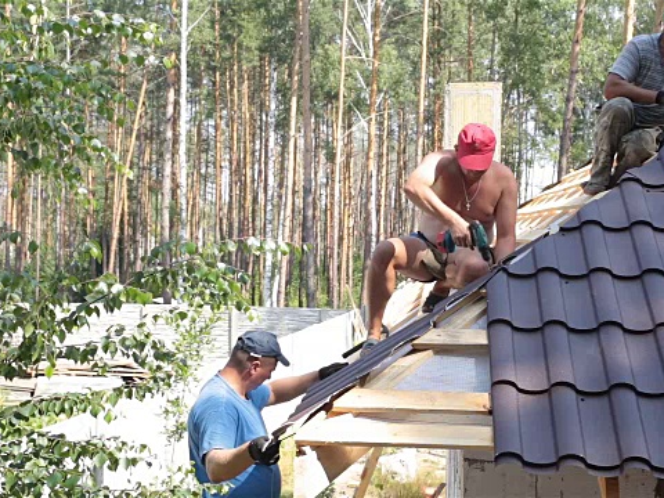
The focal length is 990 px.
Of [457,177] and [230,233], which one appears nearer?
[457,177]

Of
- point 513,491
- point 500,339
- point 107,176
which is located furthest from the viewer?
point 107,176

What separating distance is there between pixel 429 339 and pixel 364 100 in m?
42.0

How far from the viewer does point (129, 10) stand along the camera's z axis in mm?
36958

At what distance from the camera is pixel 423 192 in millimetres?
4909

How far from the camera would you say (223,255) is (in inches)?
179

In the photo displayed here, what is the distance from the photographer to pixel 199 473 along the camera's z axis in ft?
17.0

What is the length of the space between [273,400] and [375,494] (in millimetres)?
9207

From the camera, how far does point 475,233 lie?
4.82 meters

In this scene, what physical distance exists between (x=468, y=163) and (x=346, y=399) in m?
1.81

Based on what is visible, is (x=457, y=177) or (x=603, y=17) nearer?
(x=457, y=177)

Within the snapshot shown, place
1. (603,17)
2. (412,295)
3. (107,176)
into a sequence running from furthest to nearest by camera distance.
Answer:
(603,17), (107,176), (412,295)

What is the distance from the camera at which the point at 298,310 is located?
28.7 metres

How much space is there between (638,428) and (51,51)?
289 cm

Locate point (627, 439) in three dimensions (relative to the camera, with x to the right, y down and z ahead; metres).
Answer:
(0.99, 0.64, 3.30)

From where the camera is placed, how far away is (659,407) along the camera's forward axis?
11.1 ft

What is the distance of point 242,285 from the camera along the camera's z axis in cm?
492

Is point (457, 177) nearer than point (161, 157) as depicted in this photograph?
Yes

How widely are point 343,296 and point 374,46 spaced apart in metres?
11.0

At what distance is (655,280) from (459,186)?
145 centimetres

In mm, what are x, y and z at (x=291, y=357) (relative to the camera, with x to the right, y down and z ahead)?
(-714, 1903, 17427)

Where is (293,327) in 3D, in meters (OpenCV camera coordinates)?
(-1.10, 2.26, 28.77)

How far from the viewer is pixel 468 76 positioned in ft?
127
